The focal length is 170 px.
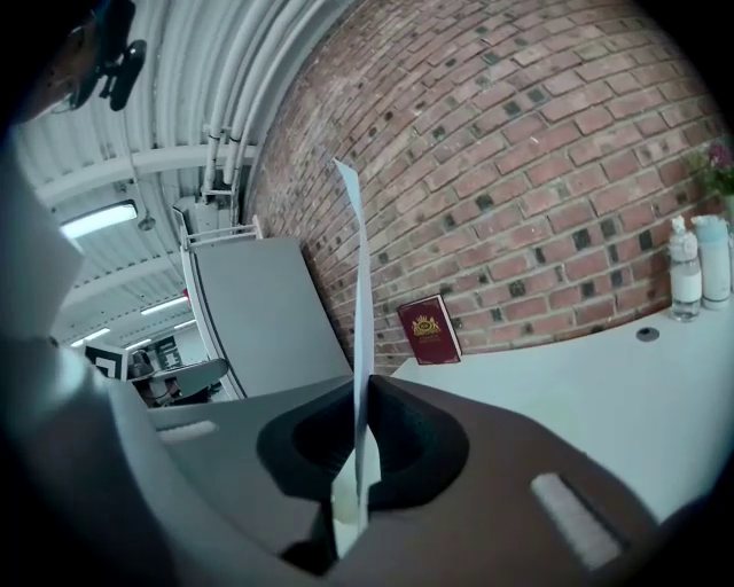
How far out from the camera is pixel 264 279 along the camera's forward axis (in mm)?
701

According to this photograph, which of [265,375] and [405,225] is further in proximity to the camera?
[265,375]

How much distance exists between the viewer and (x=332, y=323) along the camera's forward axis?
984 millimetres

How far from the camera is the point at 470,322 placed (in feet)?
1.510

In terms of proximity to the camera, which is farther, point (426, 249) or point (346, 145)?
point (346, 145)

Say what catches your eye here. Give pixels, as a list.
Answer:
- paper (359, 308)

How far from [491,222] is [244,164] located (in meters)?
2.102

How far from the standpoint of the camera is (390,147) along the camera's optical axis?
457 mm

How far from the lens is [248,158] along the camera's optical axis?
4.091 ft

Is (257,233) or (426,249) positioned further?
(257,233)

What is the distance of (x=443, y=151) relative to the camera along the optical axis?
1.211 feet

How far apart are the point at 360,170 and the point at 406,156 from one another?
19.0 centimetres

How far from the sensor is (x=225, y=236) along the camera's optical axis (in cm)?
108.9

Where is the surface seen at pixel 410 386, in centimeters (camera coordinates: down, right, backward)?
(5.3, 2.2, -8.6)

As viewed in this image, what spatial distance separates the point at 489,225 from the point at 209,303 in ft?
3.102

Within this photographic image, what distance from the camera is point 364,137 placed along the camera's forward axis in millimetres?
500

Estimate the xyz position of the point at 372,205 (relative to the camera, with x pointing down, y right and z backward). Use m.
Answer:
(-0.296, 0.010, -0.573)

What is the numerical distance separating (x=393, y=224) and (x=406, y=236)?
0.205 ft
